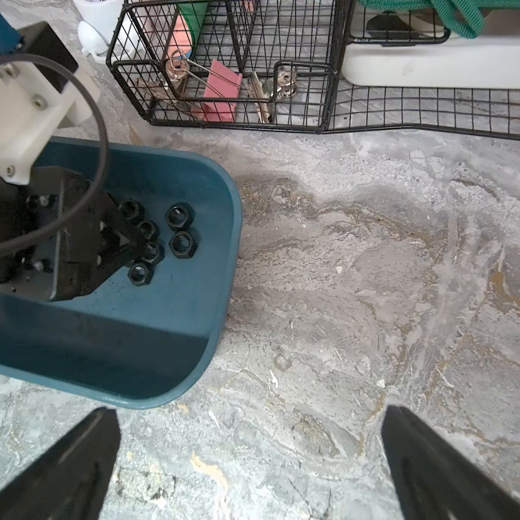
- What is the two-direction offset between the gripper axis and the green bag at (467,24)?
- right 13.5 cm, up 12.9 cm
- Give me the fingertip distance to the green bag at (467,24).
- around 25.1 cm
